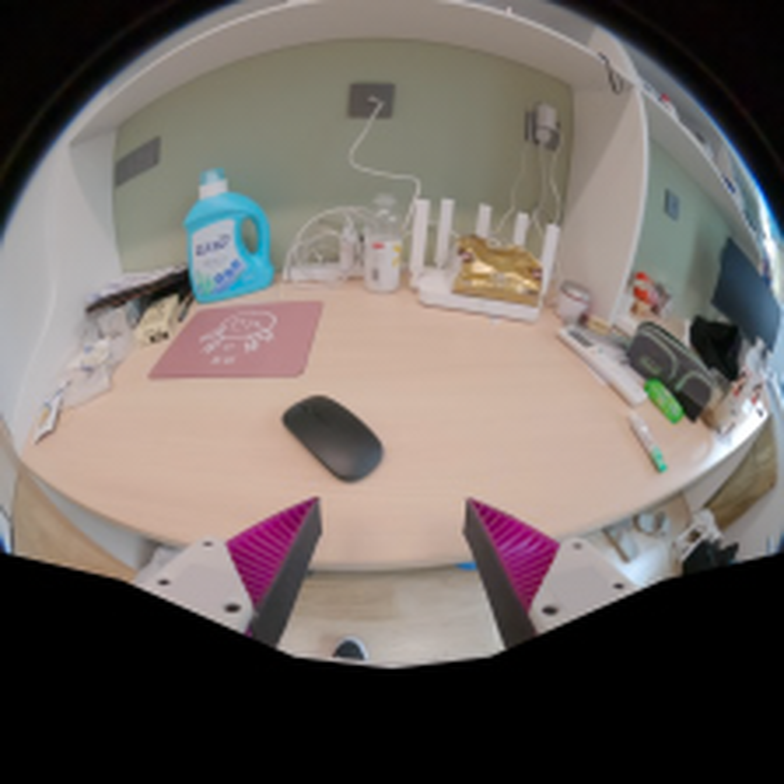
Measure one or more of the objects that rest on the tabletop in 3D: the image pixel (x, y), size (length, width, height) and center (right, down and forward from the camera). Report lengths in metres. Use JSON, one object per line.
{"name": "black computer mouse", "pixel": [327, 428], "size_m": [0.101, 0.053, 0.020], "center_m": [-0.057, 0.043, 0.287]}

